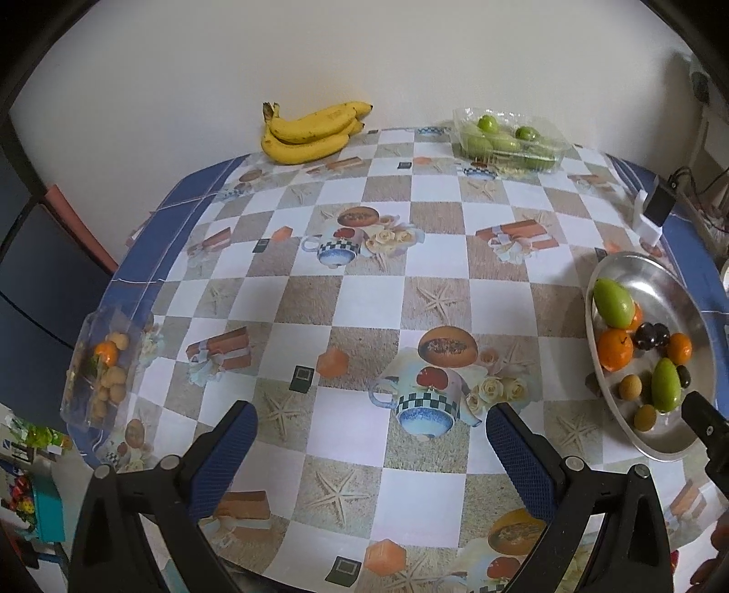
<question>Say whether the bananas at column 312, row 127 is located less than 80 centimetres from the camera that shot this. (Y/N)</question>
<answer>Y</answer>
<question>Pick the nearer of the spot at pixel column 257, row 196 and the spot at pixel column 335, row 456.</question>
<answer>the spot at pixel column 335, row 456</answer>
<question>The spot at pixel column 301, row 286 and the spot at pixel column 482, row 443: which is further from the camera?</question>
<answer>the spot at pixel column 301, row 286</answer>
<question>Measure how far the spot at pixel column 301, row 286 and the bananas at column 312, row 127 are from each other.</question>
<answer>around 31.8 centimetres</answer>
<question>Give the depth of the spot at pixel column 304, row 552 relative to the camera.</question>
<answer>around 16.9 centimetres</answer>
